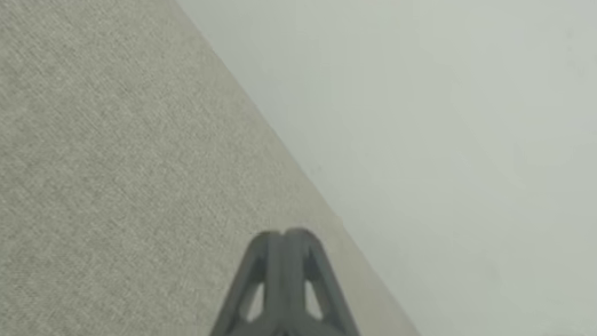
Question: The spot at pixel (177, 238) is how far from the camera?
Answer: 27.1 centimeters

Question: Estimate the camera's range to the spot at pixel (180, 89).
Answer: 34.1 centimeters

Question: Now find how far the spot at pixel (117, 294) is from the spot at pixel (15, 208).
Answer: 5.1 centimeters

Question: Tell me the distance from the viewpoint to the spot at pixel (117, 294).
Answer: 22.3 centimeters

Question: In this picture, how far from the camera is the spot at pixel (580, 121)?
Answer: 65.6 centimeters

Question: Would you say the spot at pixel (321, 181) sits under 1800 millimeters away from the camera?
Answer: Yep

